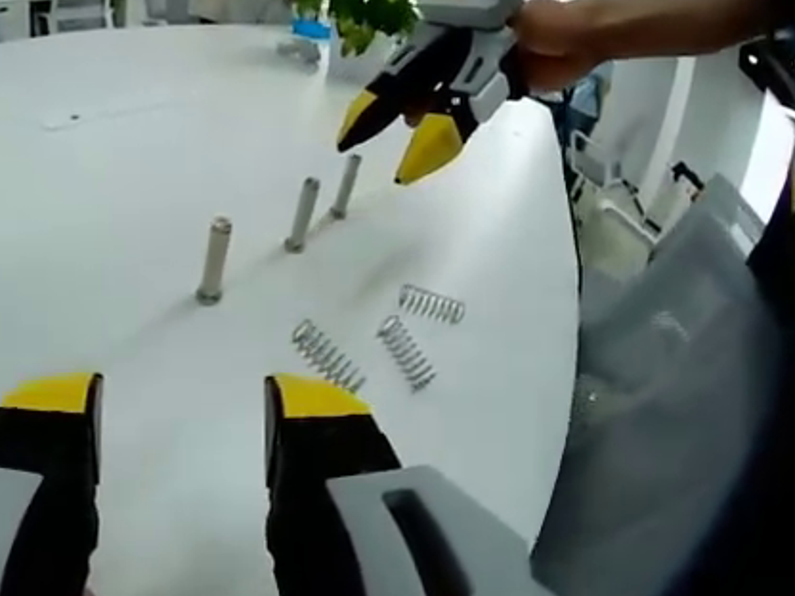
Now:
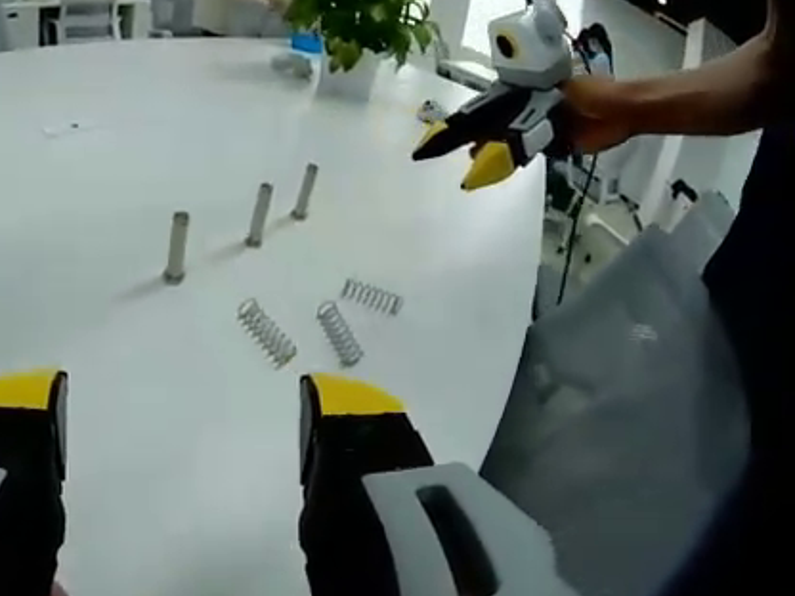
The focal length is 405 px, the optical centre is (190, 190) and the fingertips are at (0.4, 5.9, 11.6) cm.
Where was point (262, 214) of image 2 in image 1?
[306, 215]
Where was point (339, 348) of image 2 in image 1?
[407, 369]
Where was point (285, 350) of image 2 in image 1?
[351, 377]
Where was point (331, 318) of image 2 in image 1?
[394, 333]
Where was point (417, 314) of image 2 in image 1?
[477, 319]
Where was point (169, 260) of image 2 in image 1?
[204, 276]
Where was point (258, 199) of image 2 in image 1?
[302, 197]
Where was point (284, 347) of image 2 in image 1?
[347, 374]
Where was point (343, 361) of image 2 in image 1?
[413, 384]
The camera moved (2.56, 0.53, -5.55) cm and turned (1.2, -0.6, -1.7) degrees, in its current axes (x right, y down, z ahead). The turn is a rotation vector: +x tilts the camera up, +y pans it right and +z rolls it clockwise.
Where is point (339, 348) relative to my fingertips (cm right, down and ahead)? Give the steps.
Same point in image 1: (407, 369)
Lens distortion: too large to triangulate
Estimated depth: about 25.6 cm
Right of the camera: about 10.5 cm
Down from the camera: about 11.1 cm
Offset = (right, down, depth) - fingertips = (10.5, 11.1, 25.6) - (0.4, 5.9, 11.6) = (10.1, 5.2, 14.0) cm
Between the fingers? no
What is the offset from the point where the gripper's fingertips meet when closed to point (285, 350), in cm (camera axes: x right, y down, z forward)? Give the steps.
Same point in image 1: (351, 377)
Lens distortion: too large to triangulate
Estimated depth: about 25.3 cm
Right of the camera: about 6.4 cm
Down from the camera: about 10.8 cm
Offset = (right, down, depth) - fingertips = (6.4, 10.8, 25.3) - (0.4, 5.9, 11.6) = (6.0, 4.9, 13.7) cm
Between the fingers? no
